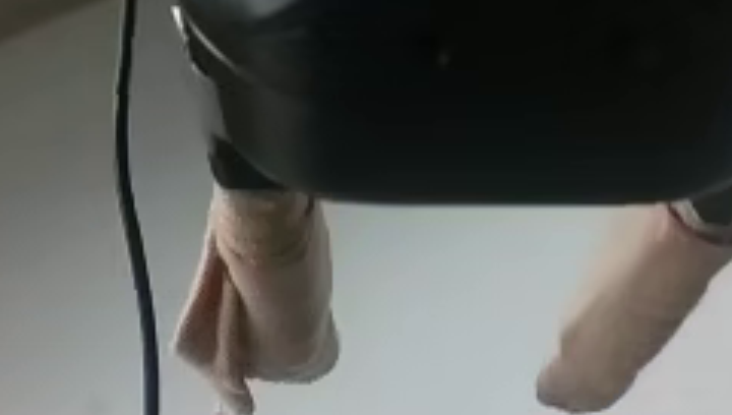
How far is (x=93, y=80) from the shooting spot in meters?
2.033

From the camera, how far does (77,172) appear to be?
1.785 metres

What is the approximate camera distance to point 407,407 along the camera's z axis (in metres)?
1.303

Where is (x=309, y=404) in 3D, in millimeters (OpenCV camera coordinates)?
(-83, 289, 1344)

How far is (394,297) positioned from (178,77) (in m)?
0.834

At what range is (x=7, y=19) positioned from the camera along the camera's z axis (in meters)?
2.189

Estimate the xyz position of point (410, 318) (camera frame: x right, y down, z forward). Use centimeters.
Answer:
(6.9, 17.3, 142.9)

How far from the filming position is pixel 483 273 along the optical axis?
1.480m

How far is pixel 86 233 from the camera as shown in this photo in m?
1.640

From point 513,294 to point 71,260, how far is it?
745 mm

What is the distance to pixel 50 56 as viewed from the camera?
7.009ft

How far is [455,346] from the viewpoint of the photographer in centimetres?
136.9

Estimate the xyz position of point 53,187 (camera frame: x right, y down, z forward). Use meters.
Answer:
(-0.578, -0.034, 1.756)

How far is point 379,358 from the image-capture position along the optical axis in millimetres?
1381

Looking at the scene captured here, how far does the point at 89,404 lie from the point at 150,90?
861 mm
